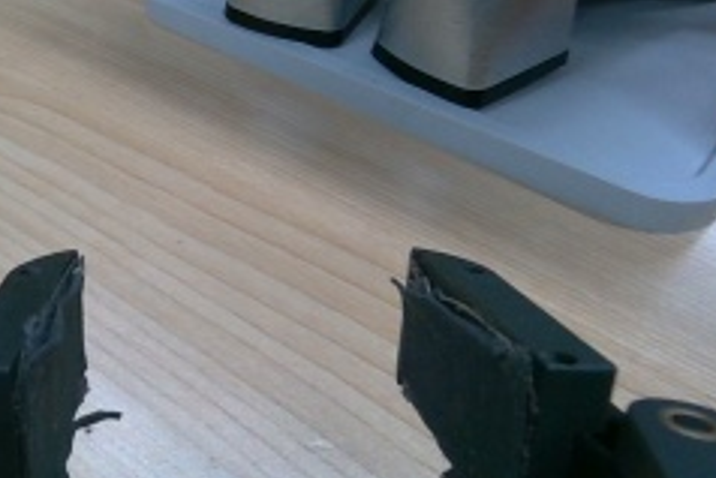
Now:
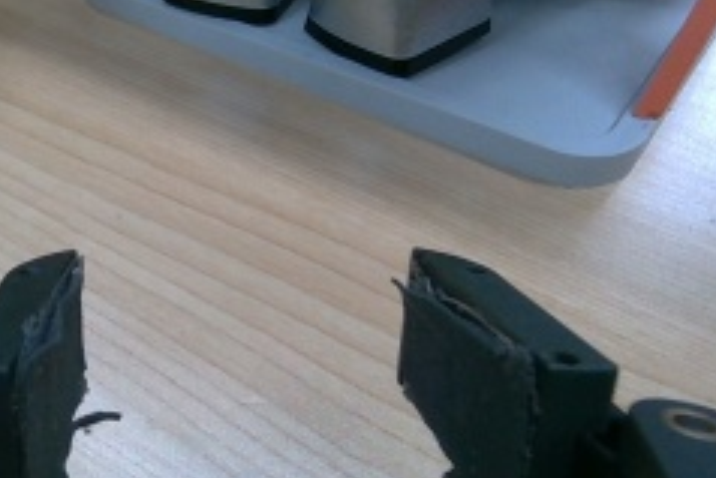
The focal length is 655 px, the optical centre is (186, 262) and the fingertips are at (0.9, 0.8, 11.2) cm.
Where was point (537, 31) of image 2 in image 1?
[618, 65]
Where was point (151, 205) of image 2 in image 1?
[212, 231]
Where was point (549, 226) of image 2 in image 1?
[629, 273]
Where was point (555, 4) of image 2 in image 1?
[637, 36]
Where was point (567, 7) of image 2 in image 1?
[650, 40]
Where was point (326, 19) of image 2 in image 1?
[396, 45]
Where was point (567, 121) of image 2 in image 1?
[649, 163]
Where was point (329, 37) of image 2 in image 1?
[398, 64]
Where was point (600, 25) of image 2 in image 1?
[687, 61]
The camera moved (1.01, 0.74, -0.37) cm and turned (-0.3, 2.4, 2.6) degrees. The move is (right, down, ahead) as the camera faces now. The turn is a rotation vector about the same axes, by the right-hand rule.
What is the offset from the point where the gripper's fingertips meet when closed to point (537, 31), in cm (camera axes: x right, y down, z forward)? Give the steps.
In image 1: (618, 65)
Lens distortion: small
Without the rotation = (618, 65) rotated by (0.3, -2.4, -2.6) degrees = (571, 48)
Disparity in x = 571 - 537 = 34 px
Pixels from centre = 571 - 186 = 385 px
Depth = (focal length * move right - pixels from centre * move ahead) / disparity = (655 * 1.01 - 385 * (-0.37)) / 34 = (661.55 - (-142.45)) / 34 = 804 / 34 = 23.6 cm
Right of the camera ~ 12.8 cm
Down from the camera ~ -8.4 cm
Offset = (right, down, depth) - fingertips = (12.8, -8.4, 23.6) - (0.9, 0.8, 11.2) = (11.9, -9.2, 12.4) cm
Would the fingertips close on that exact spot? no
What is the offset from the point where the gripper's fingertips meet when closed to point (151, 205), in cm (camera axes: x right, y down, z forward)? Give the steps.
In image 1: (212, 231)
Lens distortion: small
Without the rotation = (212, 231) rotated by (0.3, -2.4, -2.6) degrees = (183, 227)
Disparity in x = 183 - 151 = 32 px
Pixels from centre = 183 - 186 = -3 px
Depth = (focal length * move right - pixels from centre * move ahead) / disparity = (655 * 1.01 - (-3) * (-0.37)) / 32 = (661.55 - 1.11) / 32 = 660.44 / 32 = 20.6 cm
Right of the camera = (x - centre x) * depth / focal length = (151 - 186) * 20.6 / 655 = -1.1 cm
Down from the camera = (y - centre y) * depth / focal length = (205 - 262) * 20.6 / 655 = -1.8 cm
Offset = (right, down, depth) - fingertips = (-1.1, -1.8, 20.6) - (0.9, 0.8, 11.2) = (-2.0, -2.6, 9.4) cm
Would the fingertips close on that exact spot? no
